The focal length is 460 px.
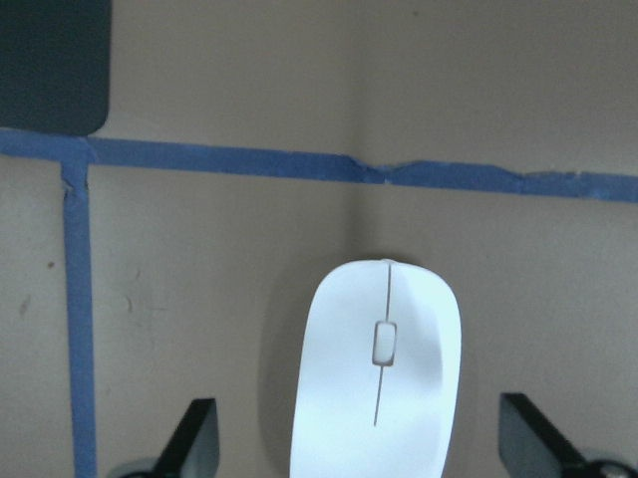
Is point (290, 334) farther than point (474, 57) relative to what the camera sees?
Yes

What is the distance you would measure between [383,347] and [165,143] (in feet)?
0.354

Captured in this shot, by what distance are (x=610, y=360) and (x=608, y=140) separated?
3.44 inches

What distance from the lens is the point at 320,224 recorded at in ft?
0.577

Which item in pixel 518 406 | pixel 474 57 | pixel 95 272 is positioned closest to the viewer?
pixel 518 406

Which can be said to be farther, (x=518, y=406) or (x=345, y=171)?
(x=345, y=171)

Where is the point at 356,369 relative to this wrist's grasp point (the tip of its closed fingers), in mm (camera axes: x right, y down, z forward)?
(1, -11, 5)

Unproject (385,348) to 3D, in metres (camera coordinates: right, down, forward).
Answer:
(0.023, 0.038, 0.163)

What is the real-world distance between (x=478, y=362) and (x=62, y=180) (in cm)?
17.7

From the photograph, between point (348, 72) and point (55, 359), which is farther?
point (55, 359)

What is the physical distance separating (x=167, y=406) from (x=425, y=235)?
0.127m

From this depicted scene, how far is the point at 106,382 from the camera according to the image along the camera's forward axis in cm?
19.2

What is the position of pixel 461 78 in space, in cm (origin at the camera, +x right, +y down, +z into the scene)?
(4.9, -5.7, 16.3)

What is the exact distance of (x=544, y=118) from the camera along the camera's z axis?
166mm

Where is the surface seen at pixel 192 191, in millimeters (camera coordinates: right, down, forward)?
(-48, -18, 174)

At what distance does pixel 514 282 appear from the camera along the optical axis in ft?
0.587

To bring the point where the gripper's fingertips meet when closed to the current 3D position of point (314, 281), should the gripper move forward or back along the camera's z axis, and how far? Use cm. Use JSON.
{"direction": "forward", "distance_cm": 2.1}

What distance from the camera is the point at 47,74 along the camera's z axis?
0.165 metres

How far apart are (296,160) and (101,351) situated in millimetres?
111

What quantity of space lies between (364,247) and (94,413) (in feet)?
0.440

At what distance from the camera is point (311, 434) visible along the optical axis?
17.1cm

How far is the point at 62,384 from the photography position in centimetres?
19.3

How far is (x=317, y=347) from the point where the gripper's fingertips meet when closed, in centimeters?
2.4

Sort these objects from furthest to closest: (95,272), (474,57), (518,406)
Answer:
1. (95,272)
2. (474,57)
3. (518,406)

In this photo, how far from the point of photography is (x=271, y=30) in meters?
0.161

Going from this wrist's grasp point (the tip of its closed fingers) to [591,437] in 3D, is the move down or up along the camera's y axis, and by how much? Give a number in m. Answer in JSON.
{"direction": "down", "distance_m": 0.025}

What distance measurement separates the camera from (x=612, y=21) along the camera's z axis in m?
0.158
